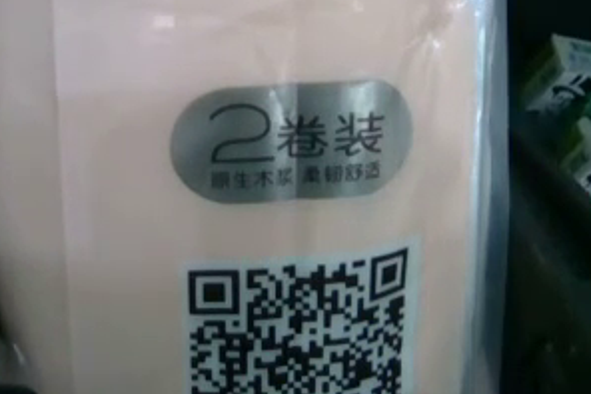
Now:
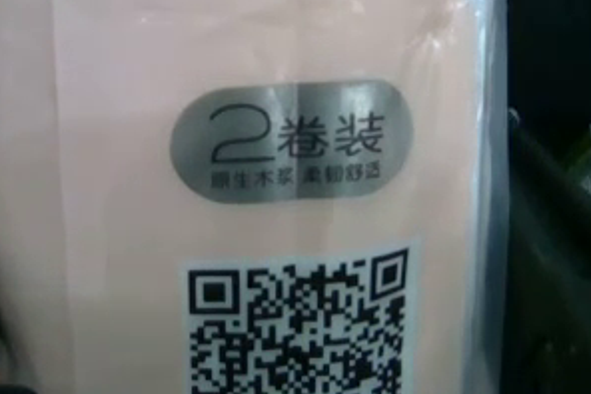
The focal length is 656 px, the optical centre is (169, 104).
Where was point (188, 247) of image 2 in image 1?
moved
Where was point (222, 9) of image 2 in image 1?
moved
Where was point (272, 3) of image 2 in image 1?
moved
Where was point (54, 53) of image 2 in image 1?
moved
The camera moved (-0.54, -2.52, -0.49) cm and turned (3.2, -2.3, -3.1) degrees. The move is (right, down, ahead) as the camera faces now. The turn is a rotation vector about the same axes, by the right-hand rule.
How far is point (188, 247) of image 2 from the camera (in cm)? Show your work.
In image 1: it moved, so can't triangulate
Depth by eye ≈ 7.8 cm
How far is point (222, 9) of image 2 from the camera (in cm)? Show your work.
In image 1: it moved, so can't triangulate
Depth by eye ≈ 7.2 cm
